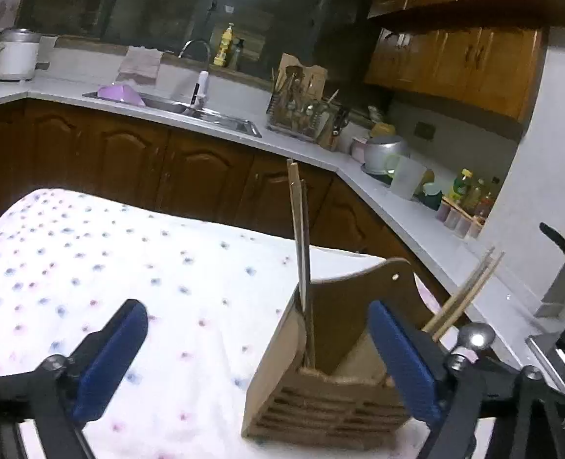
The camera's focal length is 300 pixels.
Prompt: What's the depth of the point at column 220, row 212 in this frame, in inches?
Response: The depth is 50.4 inches.

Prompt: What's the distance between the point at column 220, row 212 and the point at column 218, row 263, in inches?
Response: 34.1 inches or so.

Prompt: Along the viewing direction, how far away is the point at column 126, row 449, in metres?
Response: Approximately 0.169 metres.

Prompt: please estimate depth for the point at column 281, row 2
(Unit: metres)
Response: Around 1.468 metres.

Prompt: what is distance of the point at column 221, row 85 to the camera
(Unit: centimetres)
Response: That's 149.3 centimetres.

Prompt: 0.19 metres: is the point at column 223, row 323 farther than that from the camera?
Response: yes

